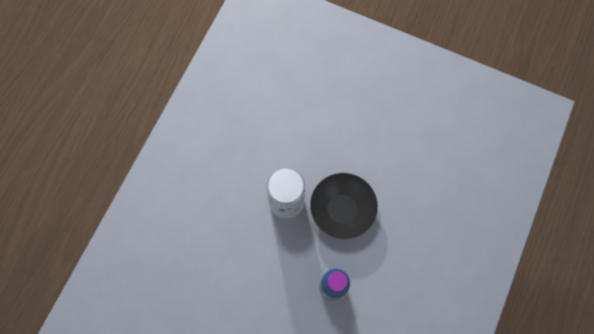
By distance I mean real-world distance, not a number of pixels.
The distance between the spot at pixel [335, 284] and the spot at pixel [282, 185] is 0.184m.
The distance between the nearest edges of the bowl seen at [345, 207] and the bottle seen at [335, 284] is 0.058m.
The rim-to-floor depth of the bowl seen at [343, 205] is 0.033m.
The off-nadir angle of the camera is 16°.
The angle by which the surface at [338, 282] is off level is 0°.
